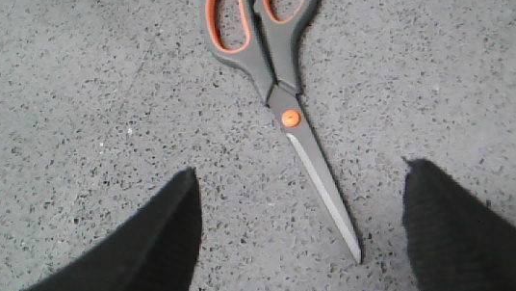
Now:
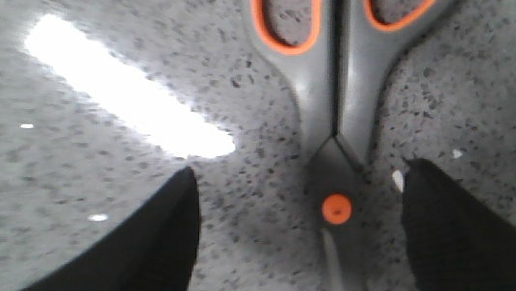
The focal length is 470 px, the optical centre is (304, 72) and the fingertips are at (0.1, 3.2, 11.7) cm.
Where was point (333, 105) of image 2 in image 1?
[270, 69]
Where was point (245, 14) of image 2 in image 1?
[210, 46]
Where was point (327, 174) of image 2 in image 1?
[279, 103]
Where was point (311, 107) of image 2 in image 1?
[258, 72]
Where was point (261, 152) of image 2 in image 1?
[240, 114]
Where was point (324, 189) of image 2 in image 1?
[280, 111]
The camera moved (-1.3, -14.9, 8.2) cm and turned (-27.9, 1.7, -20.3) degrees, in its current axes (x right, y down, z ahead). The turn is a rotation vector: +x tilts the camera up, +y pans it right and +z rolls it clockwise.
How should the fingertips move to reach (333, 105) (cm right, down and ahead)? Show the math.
Match in image 1: (270, 69)
Lens distortion: small
Corrected for the turn = (270, 69) rotated by (27.9, -1.7, 20.3) degrees = (299, -193)
Shift in y = -193 − 105 = -298 px
Pixels from centre = -193 − 72 = -265 px
Depth = (focal length × move down − pixels from centre × move ahead) / shift = (470 × (-14.9) − (-265) × 8.2) / (-298) = (-7003 − (-2173)) / (-298) = -4830 / (-298) = 16.2 cm
Right of the camera = (x − centre x) × depth / focal length = (333 − 304) × 16.2 / 470 = 1.0 cm
Down from the camera = (y − centre y) × depth / focal length = (105 − 72) × 16.2 / 470 = 1.1 cm
Offset = (right, down, depth) − fingertips = (1.0, 1.1, 16.2) − (0.1, 3.2, 11.7) = (0.9, -2.1, 4.5) cm
If I closed now, would that point be between the fingertips? no
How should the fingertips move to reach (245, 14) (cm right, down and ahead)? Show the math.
Match in image 1: (210, 46)
Lens distortion: small
Corrected for the turn = (210, 46) rotated by (27.9, -1.7, 20.3) degrees = (240, -250)
Shift in y = -250 − 14 = -264 px
Pixels from centre = -250 − 72 = -322 px
Depth = (focal length × move down − pixels from centre × move ahead) / shift = (470 × (-14.9) − (-322) × 8.2) / (-264) = (-7003 − (-2640.4)) / (-264) = -4362.6 / (-264) = 16.5 cm
Right of the camera = (x − centre x) × depth / focal length = (245 − 304) × 16.5 / 470 = -2.1 cm
Down from the camera = (y − centre y) × depth / focal length = (14 − 72) × 16.5 / 470 = -2.0 cm
Offset = (right, down, depth) − fingertips = (-2.1, -2.0, 16.5) − (0.1, 3.2, 11.7) = (-2.2, -5.2, 4.8) cm
If I closed now, would that point be between the fingertips? no
